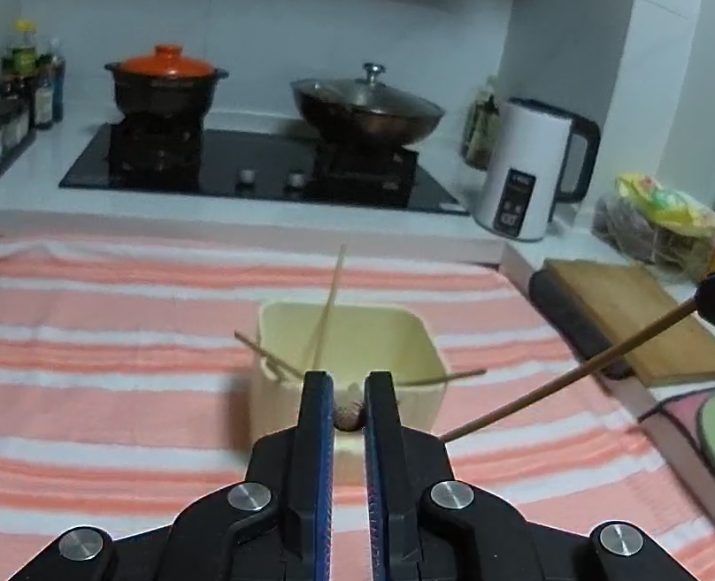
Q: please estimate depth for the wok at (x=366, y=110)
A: 96.2 cm
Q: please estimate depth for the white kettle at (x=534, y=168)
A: 90.4 cm
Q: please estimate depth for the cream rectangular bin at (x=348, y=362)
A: 57.4 cm
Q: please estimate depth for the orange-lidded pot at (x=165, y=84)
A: 91.0 cm
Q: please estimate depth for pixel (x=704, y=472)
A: 49.3 cm
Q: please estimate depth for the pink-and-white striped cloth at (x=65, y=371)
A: 53.4 cm
